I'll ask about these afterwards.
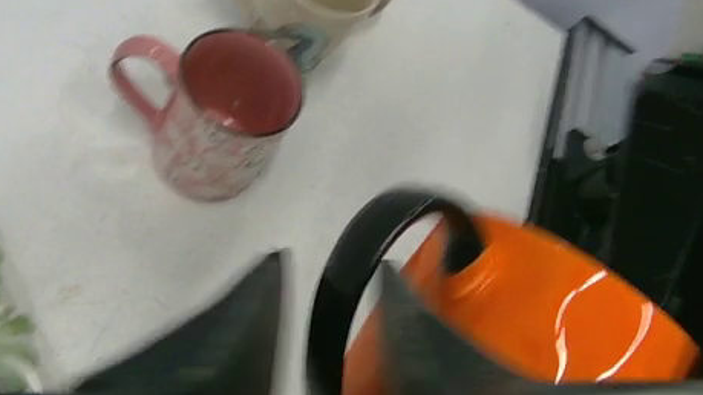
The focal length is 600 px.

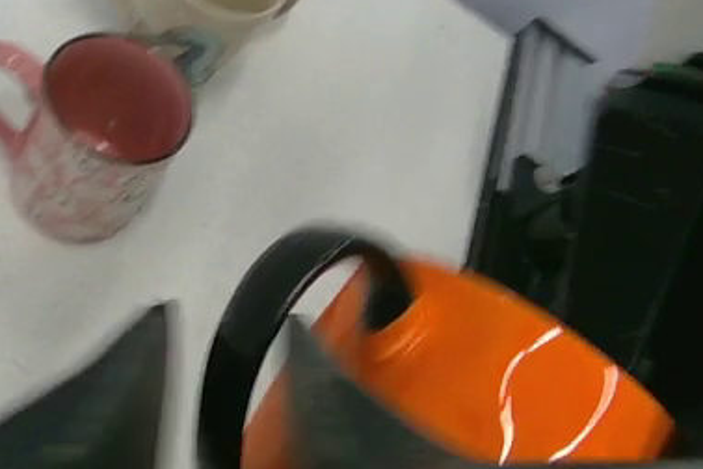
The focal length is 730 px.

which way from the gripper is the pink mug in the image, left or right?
Left.
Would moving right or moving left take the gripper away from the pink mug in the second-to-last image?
Right.
